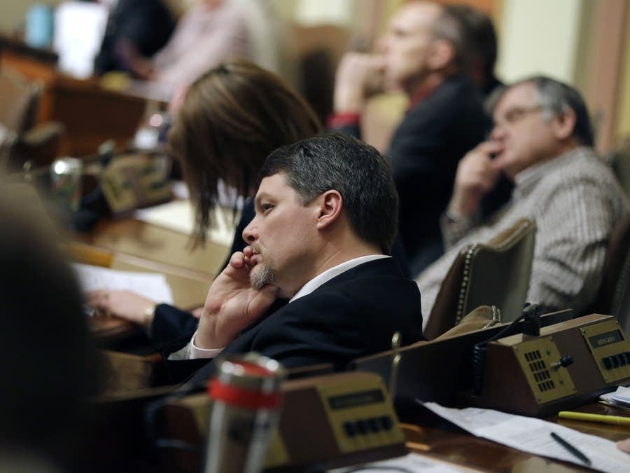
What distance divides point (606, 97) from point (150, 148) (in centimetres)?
424

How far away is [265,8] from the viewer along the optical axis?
12.6 metres

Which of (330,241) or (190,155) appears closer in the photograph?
(330,241)

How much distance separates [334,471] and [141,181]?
4415 millimetres

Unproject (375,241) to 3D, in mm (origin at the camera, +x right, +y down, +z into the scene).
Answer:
(109, 9, 3462)

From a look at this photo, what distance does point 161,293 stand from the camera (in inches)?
195

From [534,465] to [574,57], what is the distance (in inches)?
340

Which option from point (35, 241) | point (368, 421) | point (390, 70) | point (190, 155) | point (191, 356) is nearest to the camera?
point (35, 241)

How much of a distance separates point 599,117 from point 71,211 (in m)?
3.35

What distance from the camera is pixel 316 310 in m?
2.97

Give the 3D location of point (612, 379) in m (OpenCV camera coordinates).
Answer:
(0.54, 0.26, 3.49)

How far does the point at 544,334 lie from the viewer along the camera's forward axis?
3.34 meters

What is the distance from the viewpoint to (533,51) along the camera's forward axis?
11593mm

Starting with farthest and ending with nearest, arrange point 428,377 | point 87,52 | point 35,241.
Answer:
point 87,52
point 428,377
point 35,241

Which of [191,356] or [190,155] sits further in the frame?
[190,155]

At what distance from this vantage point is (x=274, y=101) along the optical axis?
4746 mm

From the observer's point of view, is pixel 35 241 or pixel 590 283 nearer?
pixel 35 241

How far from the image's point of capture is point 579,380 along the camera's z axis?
334cm

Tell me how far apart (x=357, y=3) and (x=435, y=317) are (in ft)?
34.3

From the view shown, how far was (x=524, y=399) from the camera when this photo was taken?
10.4ft

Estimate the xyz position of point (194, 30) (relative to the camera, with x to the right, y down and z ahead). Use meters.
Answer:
(-0.82, -1.40, 13.06)

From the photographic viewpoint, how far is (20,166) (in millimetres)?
7221

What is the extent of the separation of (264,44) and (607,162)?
5.78 meters
